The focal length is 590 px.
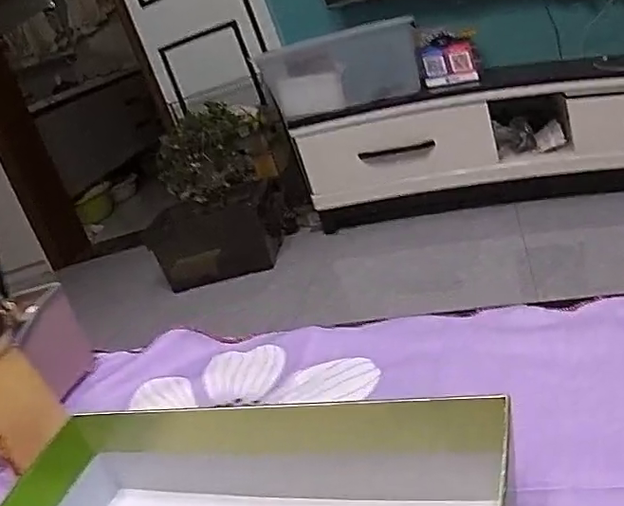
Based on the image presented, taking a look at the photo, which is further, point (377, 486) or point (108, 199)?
point (108, 199)

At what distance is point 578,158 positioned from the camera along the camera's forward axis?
1621 mm

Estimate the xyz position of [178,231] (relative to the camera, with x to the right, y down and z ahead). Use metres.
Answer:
(-0.419, -0.075, 1.832)

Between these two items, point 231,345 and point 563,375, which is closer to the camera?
point 563,375

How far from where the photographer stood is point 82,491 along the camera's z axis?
33.9cm

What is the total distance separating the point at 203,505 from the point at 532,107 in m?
1.691

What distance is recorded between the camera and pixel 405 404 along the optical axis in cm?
26.9

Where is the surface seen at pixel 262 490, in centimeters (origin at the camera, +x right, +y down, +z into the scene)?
(-2.9, 14.1, 32.7)

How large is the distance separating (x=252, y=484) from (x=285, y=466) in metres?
0.033

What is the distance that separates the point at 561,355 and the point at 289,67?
59.35 inches

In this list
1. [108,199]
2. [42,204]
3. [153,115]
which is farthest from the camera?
[153,115]

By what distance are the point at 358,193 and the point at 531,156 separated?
55.2cm

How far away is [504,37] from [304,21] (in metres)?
0.668

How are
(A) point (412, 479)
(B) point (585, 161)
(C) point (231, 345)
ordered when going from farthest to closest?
(B) point (585, 161)
(C) point (231, 345)
(A) point (412, 479)

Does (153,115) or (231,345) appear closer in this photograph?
(231,345)

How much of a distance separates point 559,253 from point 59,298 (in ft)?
4.127

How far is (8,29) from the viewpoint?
3682 mm

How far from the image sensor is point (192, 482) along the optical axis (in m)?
0.343

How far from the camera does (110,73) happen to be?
367.7 centimetres

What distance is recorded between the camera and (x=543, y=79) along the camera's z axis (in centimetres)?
156.9

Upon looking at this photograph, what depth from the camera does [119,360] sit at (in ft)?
1.862

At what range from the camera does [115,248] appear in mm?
2641

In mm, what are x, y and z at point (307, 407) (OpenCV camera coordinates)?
(-2, 78, 287)
